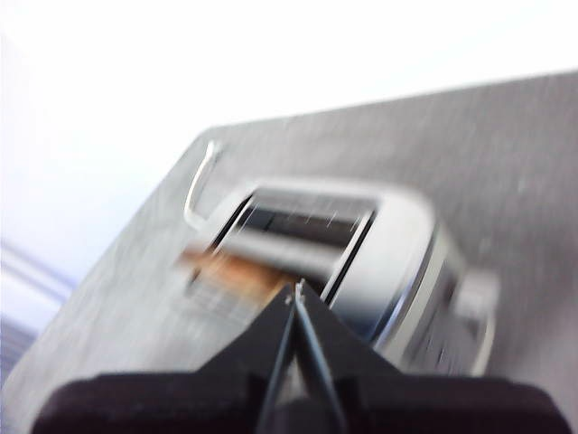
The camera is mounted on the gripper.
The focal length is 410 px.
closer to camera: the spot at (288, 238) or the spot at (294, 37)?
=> the spot at (288, 238)
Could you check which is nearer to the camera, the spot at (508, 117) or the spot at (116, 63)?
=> the spot at (508, 117)
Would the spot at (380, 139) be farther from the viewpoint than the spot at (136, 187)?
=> no
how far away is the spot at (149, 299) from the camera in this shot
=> 73.1 cm
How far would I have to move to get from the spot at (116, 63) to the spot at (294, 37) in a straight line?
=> 55.9 cm
